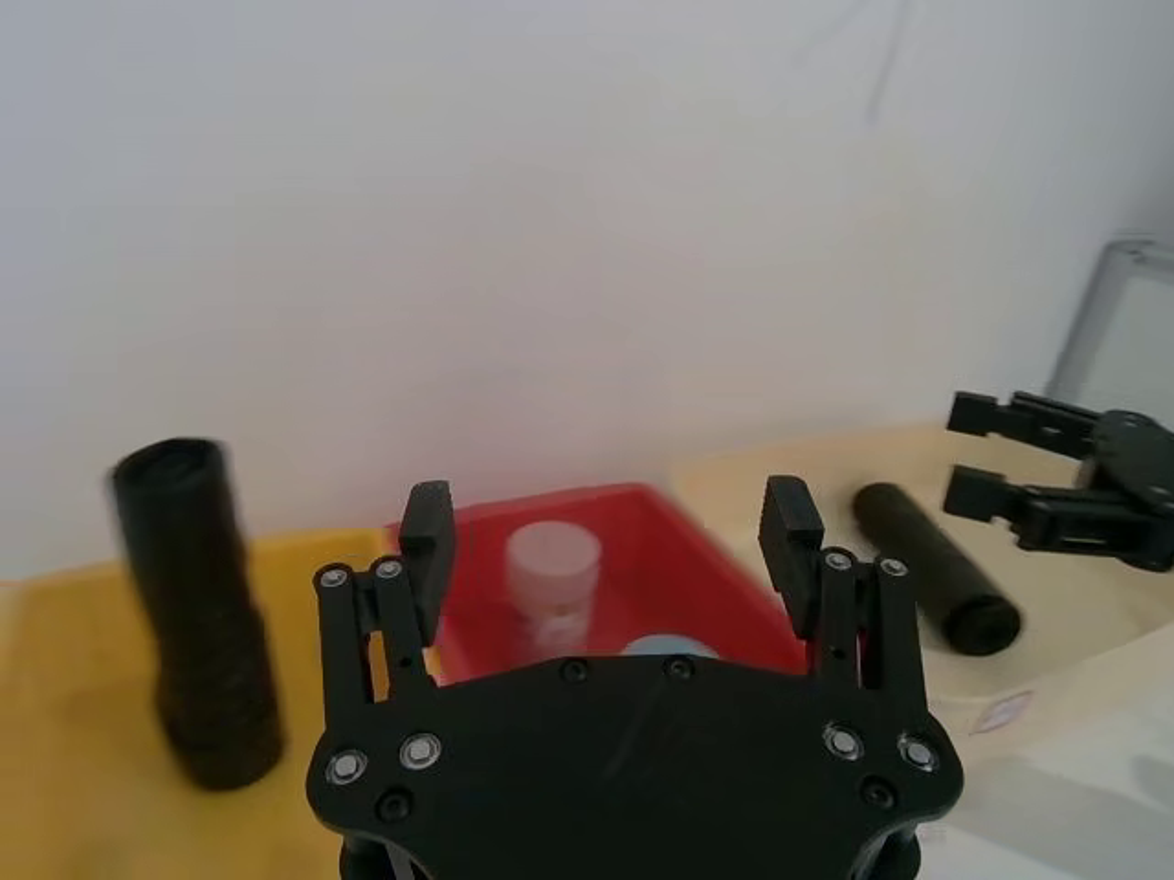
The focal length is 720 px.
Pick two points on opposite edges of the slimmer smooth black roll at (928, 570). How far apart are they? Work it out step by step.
Real span: about 17.6 cm
Edges: (854, 494), (1004, 648)
Span in pixels = sqrt((1004 - 854)^2 + (648 - 494)^2) = 215 px
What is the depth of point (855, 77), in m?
0.49
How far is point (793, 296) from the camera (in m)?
0.57
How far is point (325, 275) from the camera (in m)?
0.40
